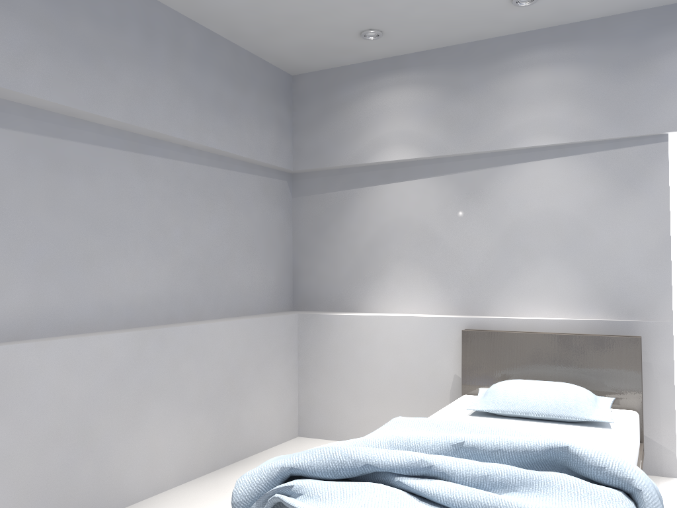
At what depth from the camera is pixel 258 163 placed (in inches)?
168

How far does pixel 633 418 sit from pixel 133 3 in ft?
11.3

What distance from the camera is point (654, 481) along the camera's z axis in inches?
131

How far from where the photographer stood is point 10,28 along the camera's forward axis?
2537 mm

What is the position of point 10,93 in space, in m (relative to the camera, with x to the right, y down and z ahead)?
(-1.44, -0.71, 2.58)

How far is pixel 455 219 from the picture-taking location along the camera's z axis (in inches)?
159

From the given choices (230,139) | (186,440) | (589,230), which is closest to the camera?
(186,440)

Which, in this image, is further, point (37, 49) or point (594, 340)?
point (594, 340)

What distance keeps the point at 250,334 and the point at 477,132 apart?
202 centimetres

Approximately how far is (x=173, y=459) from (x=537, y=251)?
2.55 m

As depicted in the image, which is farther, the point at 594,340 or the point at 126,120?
the point at 594,340

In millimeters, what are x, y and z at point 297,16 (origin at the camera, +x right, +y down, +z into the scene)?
(-250, -1435, 3551)

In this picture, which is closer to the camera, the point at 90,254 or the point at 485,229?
the point at 90,254

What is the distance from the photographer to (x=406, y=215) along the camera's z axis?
4.23 m

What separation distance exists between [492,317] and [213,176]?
6.73 feet

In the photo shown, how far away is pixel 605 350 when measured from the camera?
3.37 meters

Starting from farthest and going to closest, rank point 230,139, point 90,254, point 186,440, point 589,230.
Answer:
point 230,139 → point 589,230 → point 186,440 → point 90,254

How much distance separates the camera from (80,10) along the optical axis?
2.86m

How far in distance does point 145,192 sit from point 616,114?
284 centimetres

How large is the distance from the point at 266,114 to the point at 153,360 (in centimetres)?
199

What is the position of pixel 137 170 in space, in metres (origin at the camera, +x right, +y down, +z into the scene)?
(-1.14, -0.47, 3.33)

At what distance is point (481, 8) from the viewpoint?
3464 millimetres

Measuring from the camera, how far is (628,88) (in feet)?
11.5
